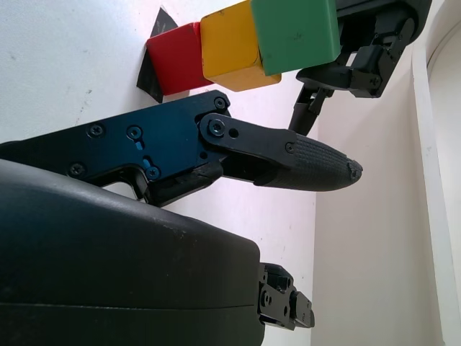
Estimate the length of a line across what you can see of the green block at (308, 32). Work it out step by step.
Actual span ≈ 4.9 cm
Edges: (258, 38), (338, 29)
Span in pixels = √((338 − 258)² + (38 − 29)²) = 81 px
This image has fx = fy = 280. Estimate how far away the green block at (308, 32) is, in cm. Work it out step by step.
Depth = focal length × actual span ÷ span in pixels = 280 × 4.9 ÷ 81 = 16.9 cm
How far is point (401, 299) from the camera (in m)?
0.478
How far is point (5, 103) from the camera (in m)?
0.150
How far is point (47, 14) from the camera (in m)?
0.168
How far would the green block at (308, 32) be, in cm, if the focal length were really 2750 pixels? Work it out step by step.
Depth = focal length × actual span ÷ span in pixels = 2750 × 4.9 ÷ 81 = 166.4 cm
